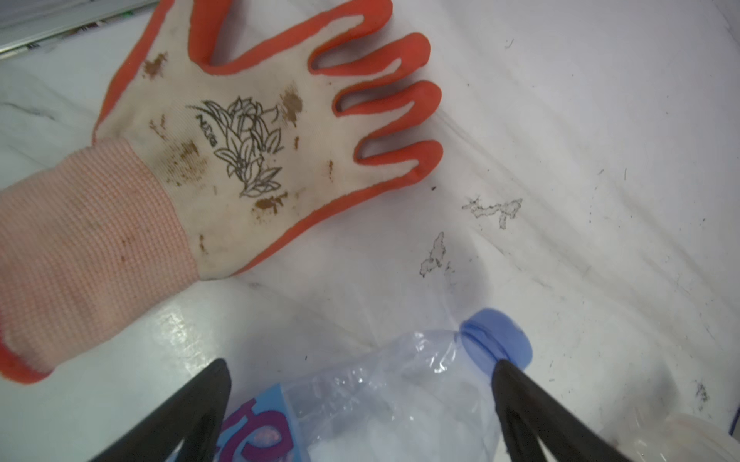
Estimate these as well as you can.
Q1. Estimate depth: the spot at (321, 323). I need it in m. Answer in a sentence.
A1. That's 0.139m.

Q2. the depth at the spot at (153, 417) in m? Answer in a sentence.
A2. The depth is 0.067m.

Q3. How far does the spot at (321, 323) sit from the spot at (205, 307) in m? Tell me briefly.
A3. roughly 0.056m

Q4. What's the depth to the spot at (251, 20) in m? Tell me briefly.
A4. About 0.136m.

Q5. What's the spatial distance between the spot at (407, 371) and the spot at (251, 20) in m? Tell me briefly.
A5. 0.199m

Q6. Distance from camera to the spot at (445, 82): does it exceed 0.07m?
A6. Yes

